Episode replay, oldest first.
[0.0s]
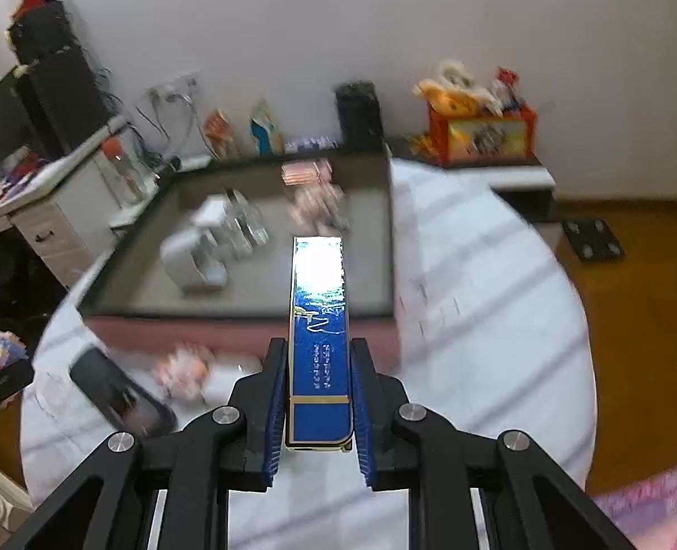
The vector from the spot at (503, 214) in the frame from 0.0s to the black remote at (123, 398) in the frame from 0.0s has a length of 0.39 m.
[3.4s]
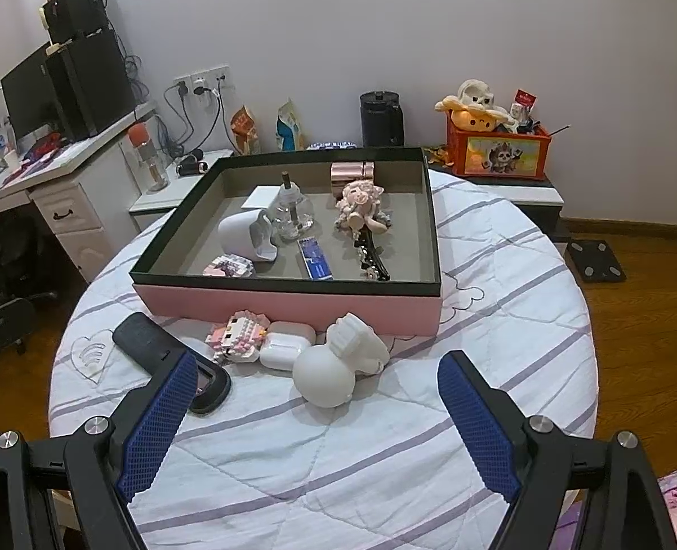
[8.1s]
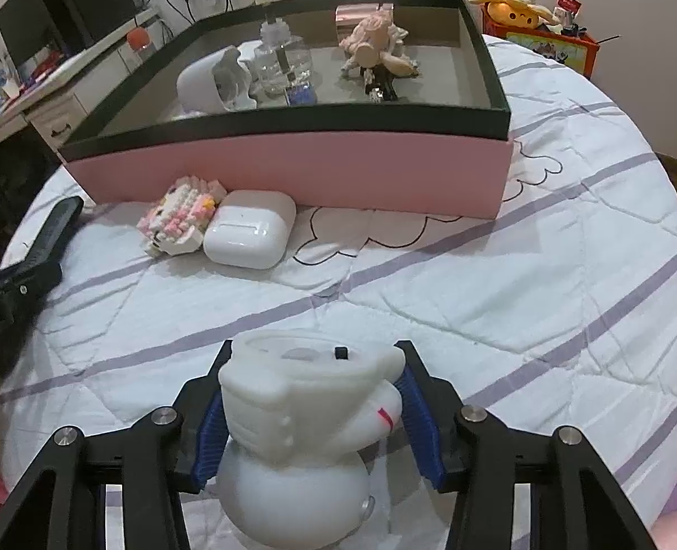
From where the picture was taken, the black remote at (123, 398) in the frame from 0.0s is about 0.23 m away.
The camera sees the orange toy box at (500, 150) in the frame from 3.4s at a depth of 0.95 m.
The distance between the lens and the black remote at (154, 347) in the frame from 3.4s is 0.28 m.
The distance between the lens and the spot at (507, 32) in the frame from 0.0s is 0.85 m.
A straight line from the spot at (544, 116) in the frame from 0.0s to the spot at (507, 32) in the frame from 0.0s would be 0.36 m long.
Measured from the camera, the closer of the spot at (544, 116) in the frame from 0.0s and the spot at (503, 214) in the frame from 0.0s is the spot at (503, 214) in the frame from 0.0s.
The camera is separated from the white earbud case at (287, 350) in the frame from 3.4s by 0.26 m.
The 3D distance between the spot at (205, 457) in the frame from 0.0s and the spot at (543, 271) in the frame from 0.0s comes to 0.29 m.
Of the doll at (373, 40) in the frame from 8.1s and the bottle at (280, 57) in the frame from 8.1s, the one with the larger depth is the bottle.
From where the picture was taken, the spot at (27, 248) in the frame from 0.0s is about 1.31 m away.
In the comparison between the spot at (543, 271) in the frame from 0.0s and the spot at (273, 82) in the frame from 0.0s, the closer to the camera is the spot at (543, 271) in the frame from 0.0s.
